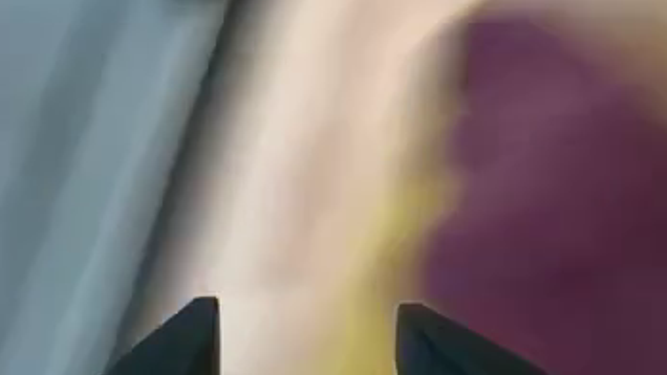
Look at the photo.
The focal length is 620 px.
my fingertips and the maroon cloth at (x=646, y=253): how far apart?
=> approx. 18.7 centimeters
